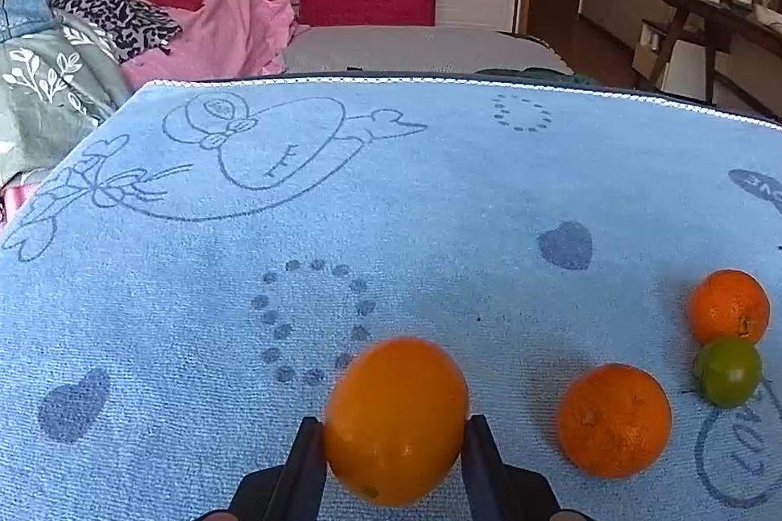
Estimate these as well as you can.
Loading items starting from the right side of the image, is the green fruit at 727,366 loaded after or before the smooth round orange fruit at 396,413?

Before.

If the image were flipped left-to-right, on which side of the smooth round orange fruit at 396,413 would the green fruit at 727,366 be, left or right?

Left.

